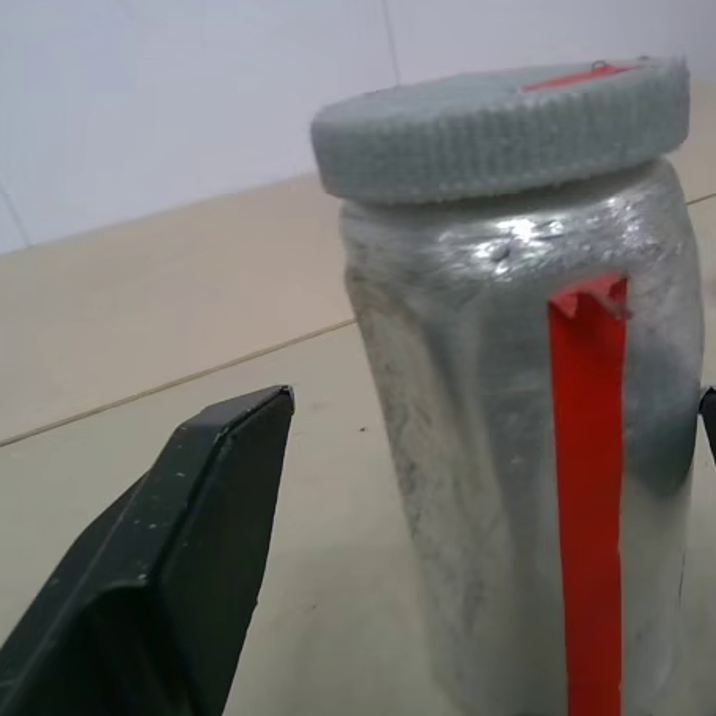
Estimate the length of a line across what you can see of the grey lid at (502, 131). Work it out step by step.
True span ≈ 4.2 cm
Edges: (315, 153), (689, 110)
Span in the image = √((689 - 315)² + (153 - 110)²) = 376 px
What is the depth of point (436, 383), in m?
0.07
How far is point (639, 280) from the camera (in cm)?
6.8
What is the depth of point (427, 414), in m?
0.08
